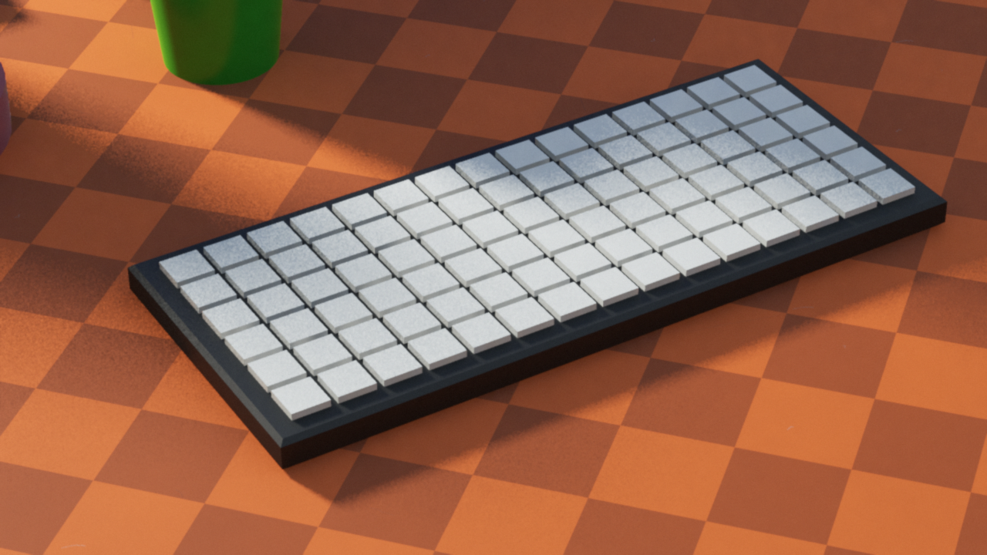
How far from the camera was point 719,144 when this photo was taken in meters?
1.122

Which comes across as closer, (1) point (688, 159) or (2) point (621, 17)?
(1) point (688, 159)

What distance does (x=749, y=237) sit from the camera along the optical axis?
1.067 metres

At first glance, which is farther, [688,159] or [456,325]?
[688,159]

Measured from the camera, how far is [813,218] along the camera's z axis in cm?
107.8

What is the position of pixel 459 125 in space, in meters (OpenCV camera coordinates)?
(-0.014, -0.065, 1.167)

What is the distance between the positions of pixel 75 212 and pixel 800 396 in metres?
0.311

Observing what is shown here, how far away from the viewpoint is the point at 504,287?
41.00 inches

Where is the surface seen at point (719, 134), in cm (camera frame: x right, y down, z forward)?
(9.4, -5.9, 113.3)

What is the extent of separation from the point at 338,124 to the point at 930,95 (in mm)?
257

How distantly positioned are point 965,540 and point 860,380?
95mm

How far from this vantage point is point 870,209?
1088mm

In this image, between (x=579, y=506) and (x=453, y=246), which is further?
(x=453, y=246)

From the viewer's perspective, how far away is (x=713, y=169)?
1.107m

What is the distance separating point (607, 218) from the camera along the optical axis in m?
1.079

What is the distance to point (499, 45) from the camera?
4.008 feet

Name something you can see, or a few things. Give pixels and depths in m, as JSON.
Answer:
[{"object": "keyboard", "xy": [524, 257], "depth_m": 1.058}]
